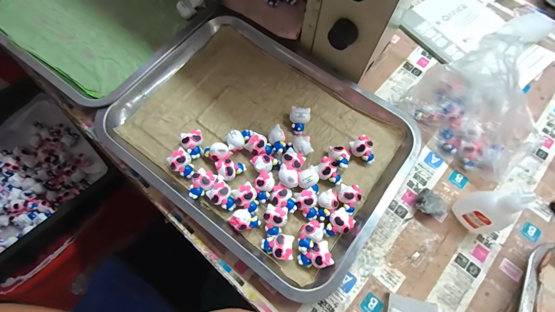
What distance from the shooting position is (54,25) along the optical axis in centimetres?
42.7

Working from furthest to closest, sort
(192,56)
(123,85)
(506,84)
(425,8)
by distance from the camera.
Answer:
(425,8) > (192,56) > (123,85) > (506,84)

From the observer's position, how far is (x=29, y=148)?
0.599 m

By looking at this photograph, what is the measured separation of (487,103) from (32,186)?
2.507 feet

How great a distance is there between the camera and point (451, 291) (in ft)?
1.034

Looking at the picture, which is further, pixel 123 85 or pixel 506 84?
pixel 123 85

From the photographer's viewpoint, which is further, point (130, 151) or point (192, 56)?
point (192, 56)

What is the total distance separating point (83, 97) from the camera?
0.358 metres

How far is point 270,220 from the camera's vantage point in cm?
31.0

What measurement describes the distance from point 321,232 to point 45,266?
0.554 metres

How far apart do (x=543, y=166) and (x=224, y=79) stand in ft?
1.420

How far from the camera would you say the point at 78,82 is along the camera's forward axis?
37.8 cm

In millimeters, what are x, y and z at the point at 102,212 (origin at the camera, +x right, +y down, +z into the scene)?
(-352, 114, 569)

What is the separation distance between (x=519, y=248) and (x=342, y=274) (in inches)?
8.45

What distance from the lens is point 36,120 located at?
62.1 cm

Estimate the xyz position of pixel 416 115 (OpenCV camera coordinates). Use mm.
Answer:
(181, -53, 378)

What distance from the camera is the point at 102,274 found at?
459 mm

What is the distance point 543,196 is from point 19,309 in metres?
0.585

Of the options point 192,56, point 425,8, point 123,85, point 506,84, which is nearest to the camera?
point 506,84

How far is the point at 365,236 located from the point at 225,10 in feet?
1.191

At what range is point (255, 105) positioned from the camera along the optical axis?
1.262 feet

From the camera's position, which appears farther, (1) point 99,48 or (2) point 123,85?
(1) point 99,48

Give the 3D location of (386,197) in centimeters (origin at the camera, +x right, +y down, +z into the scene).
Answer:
(12.3, 4.7, 32.7)
